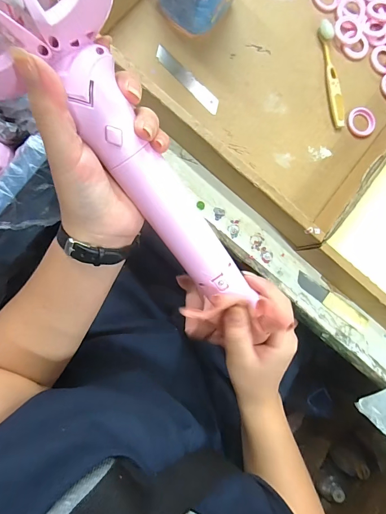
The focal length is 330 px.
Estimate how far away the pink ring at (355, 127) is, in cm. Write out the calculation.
Opposite edges: (361, 106), (361, 138)
True span parallel to the image plane ≈ 4.1 cm
Span in the image = 138 - 106 = 32 px
Distance = focal length × true span / span in the image = 330 × 4.1 / 32 = 42.3 cm
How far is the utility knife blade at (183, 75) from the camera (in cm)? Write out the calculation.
Opposite edges: (157, 49), (217, 109)
True span parallel to the image plane ≈ 10.3 cm
Span in the image = √((217 - 157)² + (109 - 49)²) = 85 px
Distance = focal length × true span / span in the image = 330 × 10.3 / 85 = 40.0 cm
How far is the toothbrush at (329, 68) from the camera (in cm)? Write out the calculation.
Opposite edges: (323, 19), (339, 129)
True span parallel to the image plane ≈ 14.3 cm
Span in the image = √((339 - 323)² + (129 - 19)²) = 111 px
Distance = focal length × true span / span in the image = 330 × 14.3 / 111 = 42.5 cm
